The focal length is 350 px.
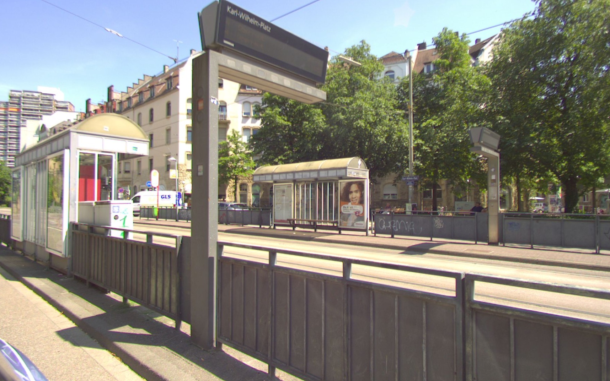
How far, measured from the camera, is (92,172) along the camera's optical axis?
677 cm

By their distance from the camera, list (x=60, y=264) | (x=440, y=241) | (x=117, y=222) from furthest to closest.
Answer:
(x=440, y=241) > (x=60, y=264) > (x=117, y=222)

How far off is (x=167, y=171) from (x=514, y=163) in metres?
39.9

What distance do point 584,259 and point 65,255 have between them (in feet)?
34.5

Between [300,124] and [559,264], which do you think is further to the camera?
[300,124]

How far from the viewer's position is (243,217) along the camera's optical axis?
730 inches

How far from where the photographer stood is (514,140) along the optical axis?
53.9 ft

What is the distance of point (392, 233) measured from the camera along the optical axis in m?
12.7

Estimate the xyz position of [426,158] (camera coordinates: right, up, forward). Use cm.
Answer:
(855, 217, 2487)

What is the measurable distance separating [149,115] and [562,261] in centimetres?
5169

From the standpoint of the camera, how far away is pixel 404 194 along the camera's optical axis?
4245 centimetres

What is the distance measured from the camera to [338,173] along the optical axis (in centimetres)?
1268

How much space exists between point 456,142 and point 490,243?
10.8 m

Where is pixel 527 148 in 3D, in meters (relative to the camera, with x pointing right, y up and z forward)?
(10.64, 1.93, 16.95)

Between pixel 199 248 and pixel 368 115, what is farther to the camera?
pixel 368 115

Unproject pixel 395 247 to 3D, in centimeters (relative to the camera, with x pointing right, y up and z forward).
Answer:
(267, -165, 1048)

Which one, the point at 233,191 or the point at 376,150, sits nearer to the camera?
the point at 376,150

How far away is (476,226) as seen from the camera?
1079 centimetres

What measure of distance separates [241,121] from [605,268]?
42436mm

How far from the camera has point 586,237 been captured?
903cm

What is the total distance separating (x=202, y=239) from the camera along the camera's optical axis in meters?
13.9

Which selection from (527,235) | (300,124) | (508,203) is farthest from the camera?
(508,203)

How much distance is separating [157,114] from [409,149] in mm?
37065
